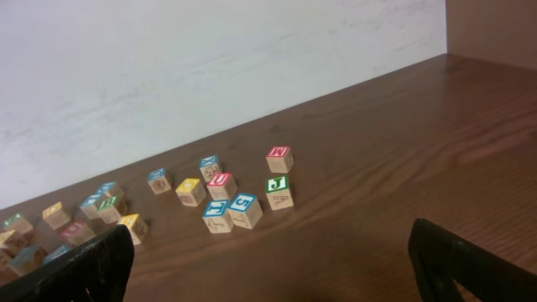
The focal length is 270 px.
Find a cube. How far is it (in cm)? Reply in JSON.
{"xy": [278, 191], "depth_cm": 34.3}
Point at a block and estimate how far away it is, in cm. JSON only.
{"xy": [245, 210], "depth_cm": 32.8}
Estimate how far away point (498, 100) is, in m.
0.420
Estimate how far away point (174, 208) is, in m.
0.424
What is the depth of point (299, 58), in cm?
58.7
